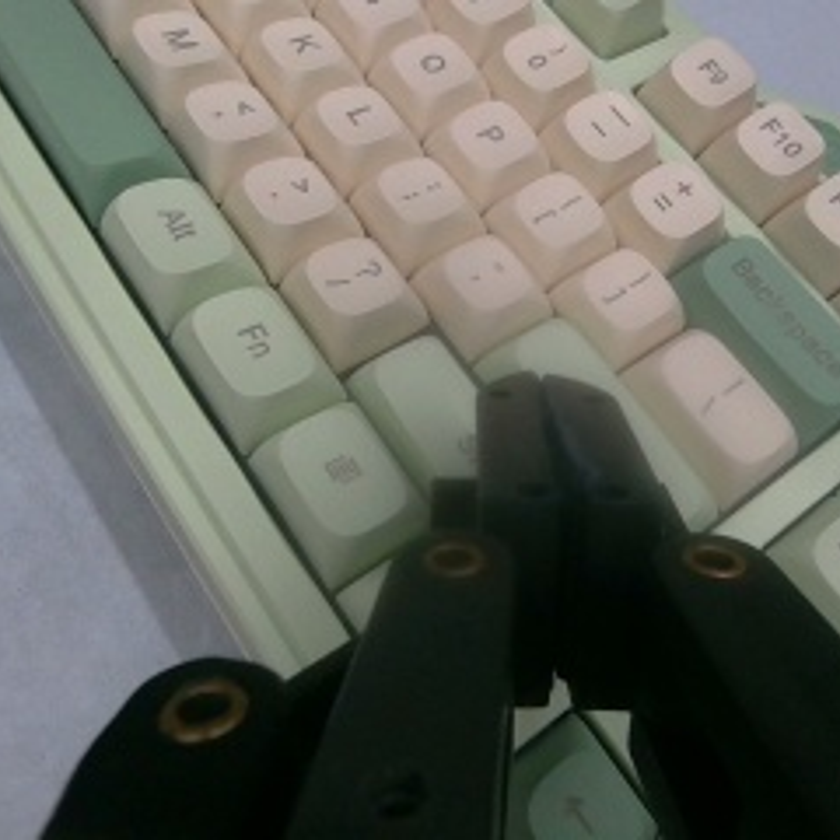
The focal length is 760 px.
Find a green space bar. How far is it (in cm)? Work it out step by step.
Location: (68, 92)
Opposite edges: (21, 118), (110, 62)
Size in pixels = √((110 - 21)² + (118 - 62)²) = 105 px
Physical size ≈ 1.7 cm
Depth = focal length × physical size / size in pixels = 760 × 1.7 / 105 = 12.3 cm
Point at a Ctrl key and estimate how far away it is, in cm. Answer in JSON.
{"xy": [575, 799], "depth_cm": 9.1}
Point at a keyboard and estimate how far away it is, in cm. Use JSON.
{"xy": [348, 204], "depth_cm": 12.9}
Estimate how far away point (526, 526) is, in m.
0.077
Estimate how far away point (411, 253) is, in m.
0.123
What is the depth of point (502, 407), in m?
0.092
